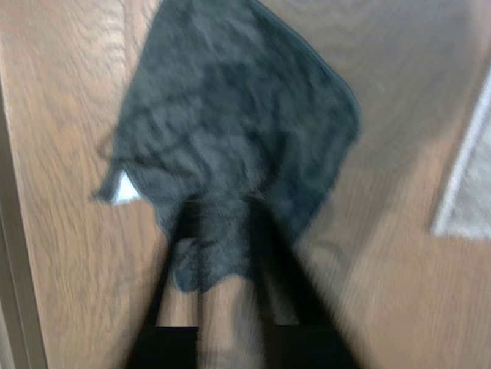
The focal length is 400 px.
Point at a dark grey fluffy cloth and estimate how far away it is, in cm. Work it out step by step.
Pixel: (236, 129)
Opposite edges: (123, 101), (327, 195)
Span in pixels = √((327 − 123)² + (195 − 101)²) = 225 px
True span ≈ 19.9 cm
Distance = focal length × true span / span in pixels = 400 × 19.9 / 225 = 35.4 cm
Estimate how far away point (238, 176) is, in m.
0.362
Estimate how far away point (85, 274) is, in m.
0.451
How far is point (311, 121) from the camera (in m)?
0.328
